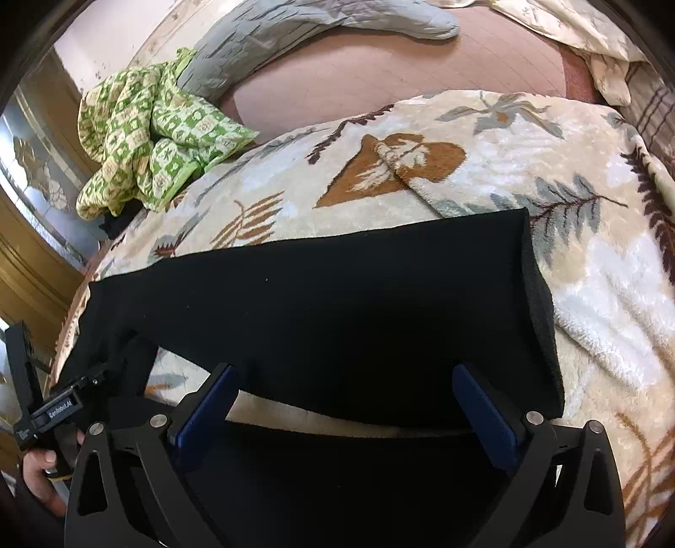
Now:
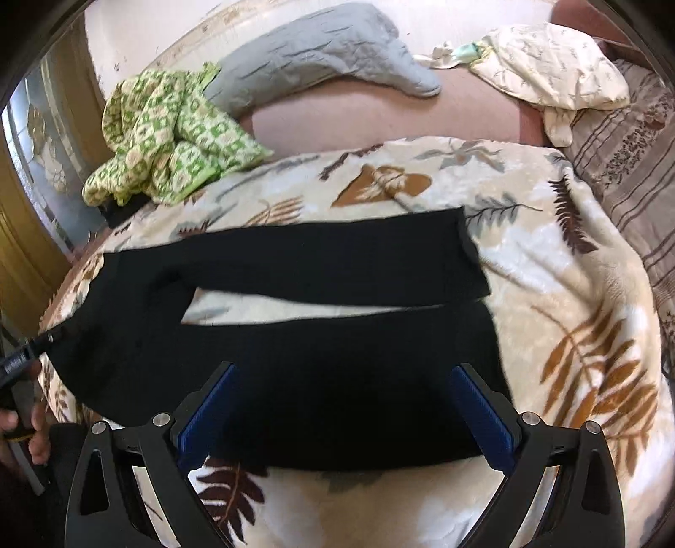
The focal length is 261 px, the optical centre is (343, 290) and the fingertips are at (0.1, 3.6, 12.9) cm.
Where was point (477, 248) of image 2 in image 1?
[549, 288]
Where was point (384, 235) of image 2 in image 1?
[396, 266]
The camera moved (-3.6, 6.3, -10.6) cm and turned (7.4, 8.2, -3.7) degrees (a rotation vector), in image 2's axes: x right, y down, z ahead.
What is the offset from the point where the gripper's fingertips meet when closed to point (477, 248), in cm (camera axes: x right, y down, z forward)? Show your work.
Match in image 1: (549, 288)
Lens distortion: too large to triangulate
Depth by eye ~ 22.3 cm
Right of the camera ~ 12.7 cm
Down from the camera ~ -4.0 cm
Offset = (right, down, depth) - fingertips = (12.7, -4.0, 22.3) - (0.1, 3.6, 12.9) = (12.6, -7.6, 9.4) cm
Between the fingers? no
